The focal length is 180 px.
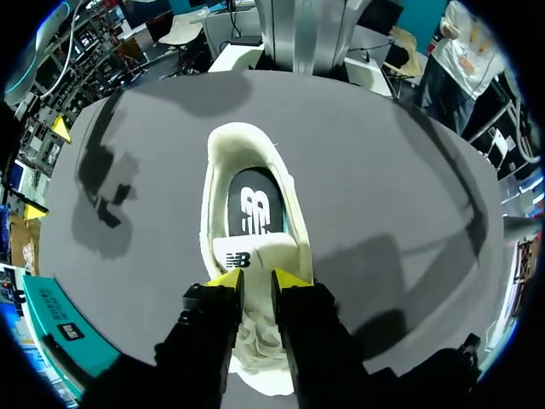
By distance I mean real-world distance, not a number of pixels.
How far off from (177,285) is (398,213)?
0.323 meters

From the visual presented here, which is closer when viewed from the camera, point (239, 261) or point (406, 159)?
point (239, 261)

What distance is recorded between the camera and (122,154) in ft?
0.870

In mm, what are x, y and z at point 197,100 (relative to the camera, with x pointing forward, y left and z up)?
(281, 127, 192)

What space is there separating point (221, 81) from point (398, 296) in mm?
479

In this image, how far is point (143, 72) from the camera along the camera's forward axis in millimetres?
1533

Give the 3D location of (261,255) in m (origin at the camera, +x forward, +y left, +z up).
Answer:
(0.117, 0.003, -0.034)

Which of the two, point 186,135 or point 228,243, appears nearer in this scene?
point 228,243

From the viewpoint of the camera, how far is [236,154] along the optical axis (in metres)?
0.146

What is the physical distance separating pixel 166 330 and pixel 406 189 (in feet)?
1.368

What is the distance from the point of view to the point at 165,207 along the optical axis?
0.231 m

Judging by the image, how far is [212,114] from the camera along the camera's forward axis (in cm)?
26.8

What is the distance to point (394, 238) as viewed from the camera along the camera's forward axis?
0.656 feet

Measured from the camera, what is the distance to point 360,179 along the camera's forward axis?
0.737 feet

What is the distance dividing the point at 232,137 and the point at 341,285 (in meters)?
0.201

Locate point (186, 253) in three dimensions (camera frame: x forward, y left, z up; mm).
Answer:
(213, 103, -65)

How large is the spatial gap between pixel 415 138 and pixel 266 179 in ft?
1.005

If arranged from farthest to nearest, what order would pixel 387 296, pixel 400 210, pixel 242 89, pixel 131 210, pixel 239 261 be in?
1. pixel 242 89
2. pixel 131 210
3. pixel 400 210
4. pixel 387 296
5. pixel 239 261

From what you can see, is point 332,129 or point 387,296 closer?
point 387,296

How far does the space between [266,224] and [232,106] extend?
21.3 centimetres

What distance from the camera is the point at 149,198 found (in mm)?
236

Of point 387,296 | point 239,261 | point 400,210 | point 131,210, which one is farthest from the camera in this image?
point 131,210

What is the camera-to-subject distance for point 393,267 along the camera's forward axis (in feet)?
0.623
